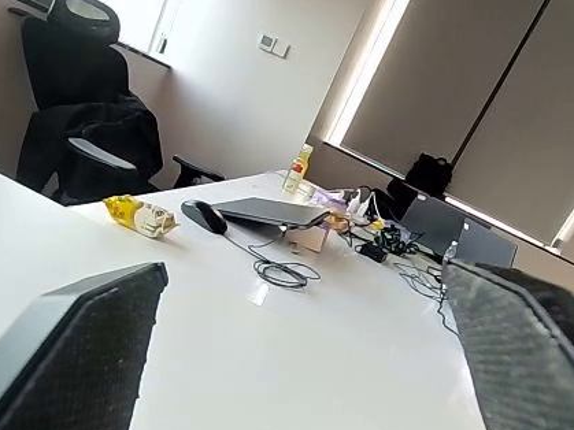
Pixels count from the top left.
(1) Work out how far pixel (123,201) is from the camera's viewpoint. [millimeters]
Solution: 624 mm
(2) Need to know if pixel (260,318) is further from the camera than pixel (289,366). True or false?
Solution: true
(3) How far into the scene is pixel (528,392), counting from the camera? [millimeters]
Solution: 63 mm
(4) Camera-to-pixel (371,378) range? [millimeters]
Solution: 537 mm
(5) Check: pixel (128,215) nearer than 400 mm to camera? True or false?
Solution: false
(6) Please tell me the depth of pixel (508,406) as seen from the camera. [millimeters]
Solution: 68 mm
